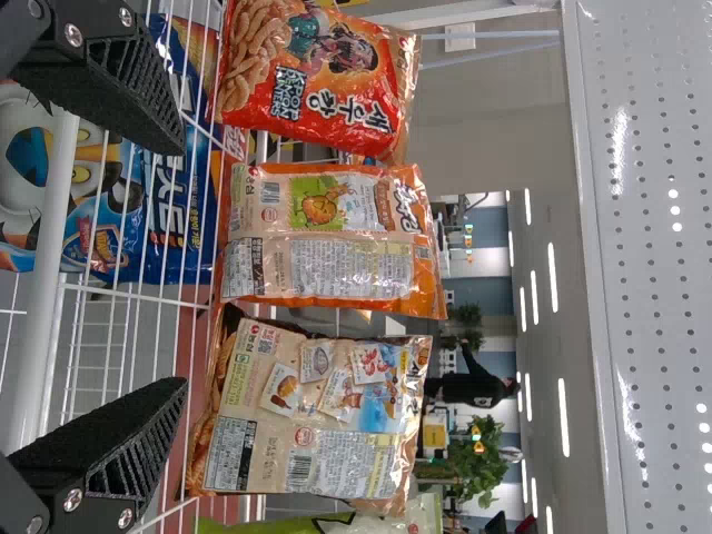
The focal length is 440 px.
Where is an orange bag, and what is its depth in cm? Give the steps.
Position in the image: (313, 72)
Edges: (222, 50), (411, 96)
Apparent size = sqrt((411 - 222)^2 + (96 - 50)^2) = 195 px
True size: about 20.1 cm
Distance from the camera = focal length * true size / apparent size = 440 * 20.1 / 195 = 45.4 cm
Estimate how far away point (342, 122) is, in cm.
45.3
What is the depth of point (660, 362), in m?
0.377
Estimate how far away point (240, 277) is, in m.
0.389
